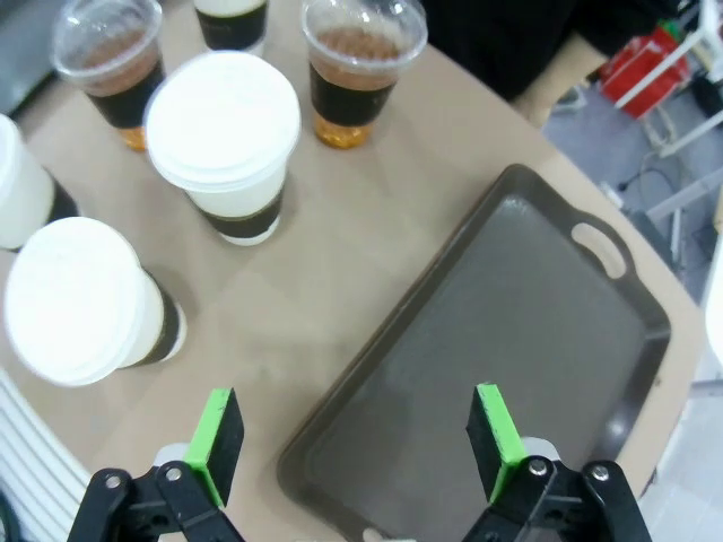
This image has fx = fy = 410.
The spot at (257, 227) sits 11.9 inches from the camera.
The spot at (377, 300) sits 14.4 inches from the camera.
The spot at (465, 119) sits 16.7 inches from the camera.
